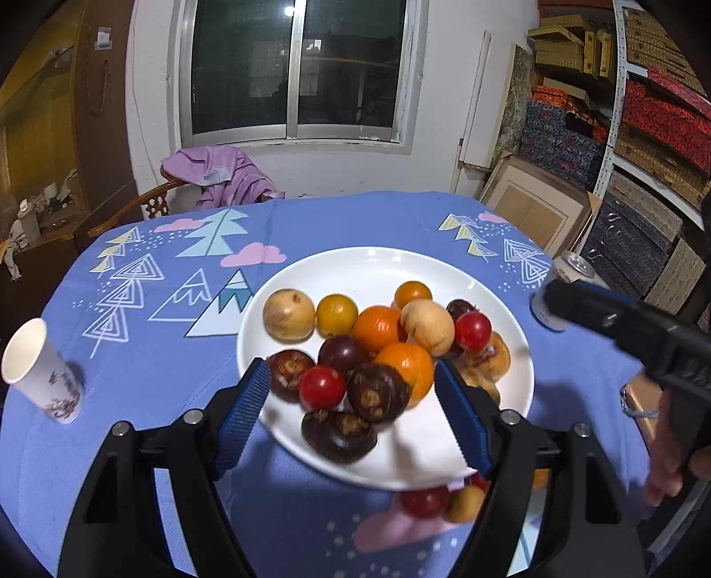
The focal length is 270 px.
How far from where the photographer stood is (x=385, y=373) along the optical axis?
157 mm

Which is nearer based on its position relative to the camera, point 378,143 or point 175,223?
point 175,223

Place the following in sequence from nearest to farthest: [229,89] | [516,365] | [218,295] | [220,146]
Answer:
[516,365] → [218,295] → [220,146] → [229,89]

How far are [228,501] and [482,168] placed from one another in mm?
1640

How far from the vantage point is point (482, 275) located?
0.357 m

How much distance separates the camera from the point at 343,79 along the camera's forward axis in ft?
3.380

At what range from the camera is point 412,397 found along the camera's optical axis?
173 millimetres

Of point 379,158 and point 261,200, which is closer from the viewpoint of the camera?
point 261,200

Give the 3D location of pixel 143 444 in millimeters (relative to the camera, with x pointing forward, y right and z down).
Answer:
(59, -67, 49)

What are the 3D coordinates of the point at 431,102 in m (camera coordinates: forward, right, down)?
(1.063, 0.393, -0.937)

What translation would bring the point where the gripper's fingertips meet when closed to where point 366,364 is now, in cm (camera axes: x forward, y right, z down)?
(3.7, 1.0, 1.0)

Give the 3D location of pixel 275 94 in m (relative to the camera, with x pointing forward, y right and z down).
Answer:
(1.012, -0.363, -0.945)

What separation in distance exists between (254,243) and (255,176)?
1.931ft

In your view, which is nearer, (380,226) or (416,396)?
(416,396)

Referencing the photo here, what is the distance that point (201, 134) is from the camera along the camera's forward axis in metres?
1.031

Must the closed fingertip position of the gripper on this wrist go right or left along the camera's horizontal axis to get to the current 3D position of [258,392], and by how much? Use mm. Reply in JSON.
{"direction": "left", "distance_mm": 37}

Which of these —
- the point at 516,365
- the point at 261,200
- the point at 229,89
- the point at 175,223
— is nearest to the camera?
the point at 516,365

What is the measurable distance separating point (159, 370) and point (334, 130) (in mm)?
1322

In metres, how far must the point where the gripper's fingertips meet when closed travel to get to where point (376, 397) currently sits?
0.039

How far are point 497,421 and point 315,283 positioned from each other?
9.33 inches

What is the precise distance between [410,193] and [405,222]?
14.4 centimetres

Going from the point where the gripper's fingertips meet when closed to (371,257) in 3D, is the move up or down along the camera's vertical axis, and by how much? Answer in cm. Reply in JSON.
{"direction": "up", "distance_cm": 7.6}

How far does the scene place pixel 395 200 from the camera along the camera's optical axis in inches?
20.10

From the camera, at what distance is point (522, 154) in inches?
46.96

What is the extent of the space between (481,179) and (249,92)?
1328 millimetres

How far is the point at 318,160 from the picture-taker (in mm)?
1172

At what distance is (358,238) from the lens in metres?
0.393
